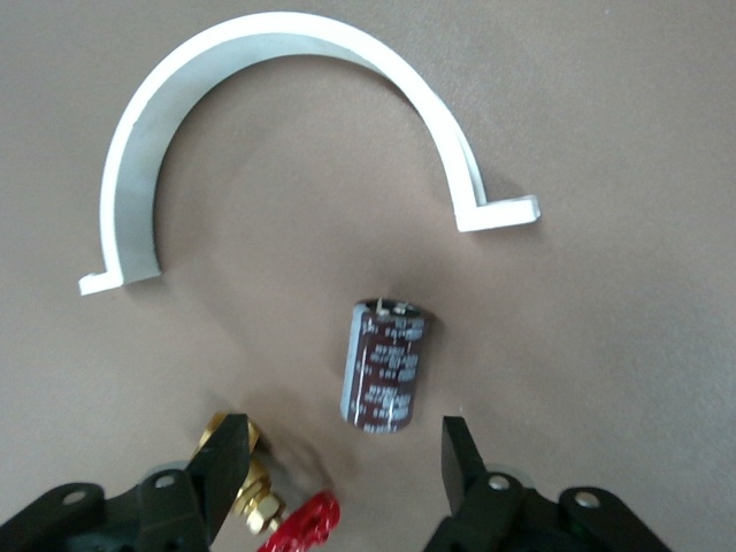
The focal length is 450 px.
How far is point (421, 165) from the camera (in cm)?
17.6
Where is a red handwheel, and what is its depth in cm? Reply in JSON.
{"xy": [307, 528], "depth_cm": 17.9}
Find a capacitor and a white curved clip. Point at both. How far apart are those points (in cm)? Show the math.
Capacitor: pixel (389, 328), depth: about 16.3 cm
White curved clip: pixel (225, 48), depth: about 17.0 cm
Gap across the image: about 12.4 cm
Depth gap = 17.0 - 16.3 = 0.7 cm
Total distance = sqrt(gap across the image^2 + depth gap^2) = sqrt(12.4^2 + 0.7^2) = 12.4 cm
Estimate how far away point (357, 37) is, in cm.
15.8
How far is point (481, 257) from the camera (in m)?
0.176
